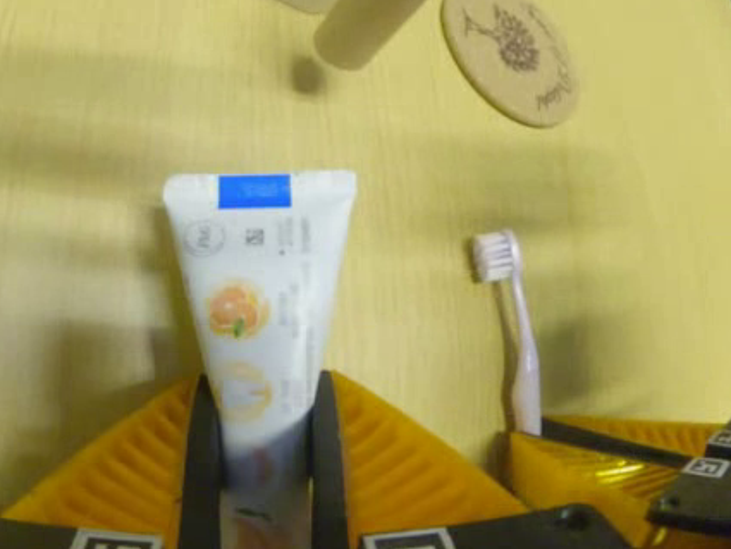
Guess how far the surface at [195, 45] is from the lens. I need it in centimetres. Approx. 18.0 centimetres
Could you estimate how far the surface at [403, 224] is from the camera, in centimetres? Approx. 21.3 centimetres
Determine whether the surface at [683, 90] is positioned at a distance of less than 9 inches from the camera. No
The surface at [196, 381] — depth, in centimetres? Approx. 14.6 centimetres
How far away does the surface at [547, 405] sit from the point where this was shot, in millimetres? Approx. 239 millimetres
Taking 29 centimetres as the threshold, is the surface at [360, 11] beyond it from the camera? No
